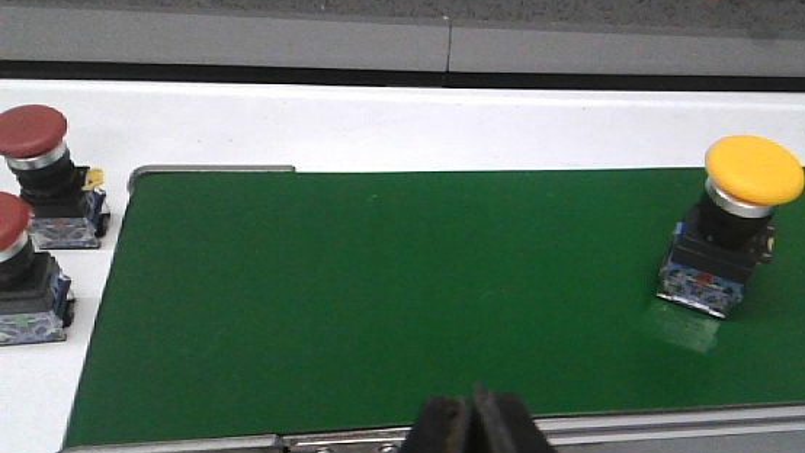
From where the picture was taken, the yellow button at (753, 169) is about 28.4 centimeters away.
The breadth of the yellow button at (753, 169) is about 3.9 centimeters.
